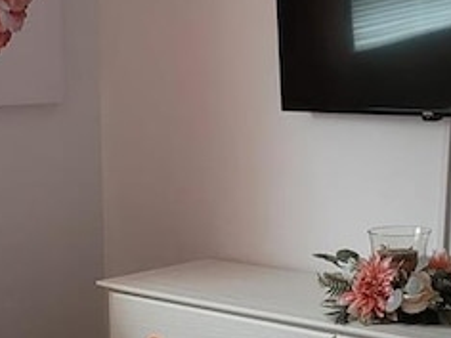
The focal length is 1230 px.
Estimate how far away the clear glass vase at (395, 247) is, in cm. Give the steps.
Endpoints: (369, 246), (428, 246)
Real size ≈ 14.3 cm
Size in the image = 428 - 369 = 59 px
Depth = focal length × real size / size in the image = 1230 × 14.3 / 59 = 298.1 cm
